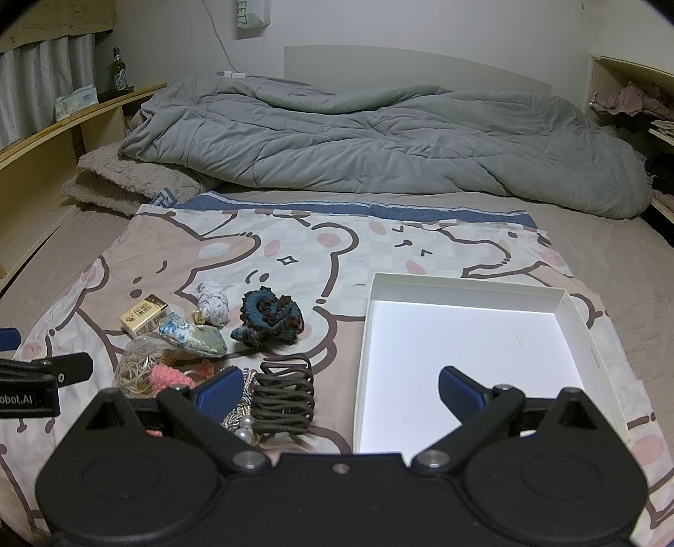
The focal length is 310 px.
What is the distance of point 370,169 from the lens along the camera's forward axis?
770mm

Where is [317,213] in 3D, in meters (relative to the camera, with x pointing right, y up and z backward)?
(-0.055, 0.160, -0.628)

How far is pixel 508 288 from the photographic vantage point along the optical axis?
0.423m

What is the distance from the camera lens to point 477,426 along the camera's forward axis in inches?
2.61

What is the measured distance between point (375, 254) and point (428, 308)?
0.508ft

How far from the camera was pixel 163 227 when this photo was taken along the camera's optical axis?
594 millimetres

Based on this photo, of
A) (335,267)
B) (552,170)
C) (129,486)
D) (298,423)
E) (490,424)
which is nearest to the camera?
(129,486)

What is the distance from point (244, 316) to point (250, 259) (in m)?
0.194

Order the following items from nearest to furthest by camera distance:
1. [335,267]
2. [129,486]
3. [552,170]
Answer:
1. [129,486]
2. [335,267]
3. [552,170]

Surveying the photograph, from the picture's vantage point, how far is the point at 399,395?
0.340 m

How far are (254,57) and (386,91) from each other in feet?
1.883

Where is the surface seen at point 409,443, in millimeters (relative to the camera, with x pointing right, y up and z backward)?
(68, -157, -295)

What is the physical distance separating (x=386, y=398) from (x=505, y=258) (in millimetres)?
380

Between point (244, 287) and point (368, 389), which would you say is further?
point (244, 287)

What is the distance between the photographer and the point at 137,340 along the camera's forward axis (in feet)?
1.152

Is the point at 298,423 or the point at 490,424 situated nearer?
the point at 490,424

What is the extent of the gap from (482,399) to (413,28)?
134.5 cm

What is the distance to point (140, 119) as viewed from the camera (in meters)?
0.641

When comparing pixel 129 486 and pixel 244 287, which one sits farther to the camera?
pixel 244 287

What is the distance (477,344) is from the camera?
1.289 feet

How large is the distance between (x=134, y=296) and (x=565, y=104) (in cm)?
151.0

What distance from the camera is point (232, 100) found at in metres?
0.828

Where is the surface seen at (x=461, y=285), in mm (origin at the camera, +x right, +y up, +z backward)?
(169, 10, -430)
